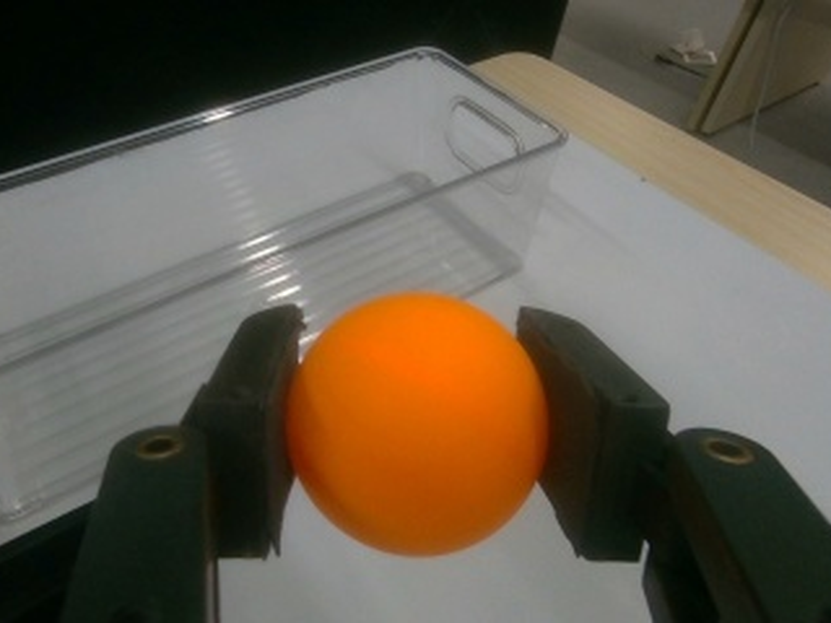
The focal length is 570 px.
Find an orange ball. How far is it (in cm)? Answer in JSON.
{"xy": [414, 398], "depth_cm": 7.5}
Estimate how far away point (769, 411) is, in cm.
22.8
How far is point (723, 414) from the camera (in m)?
0.227
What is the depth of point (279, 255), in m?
0.186
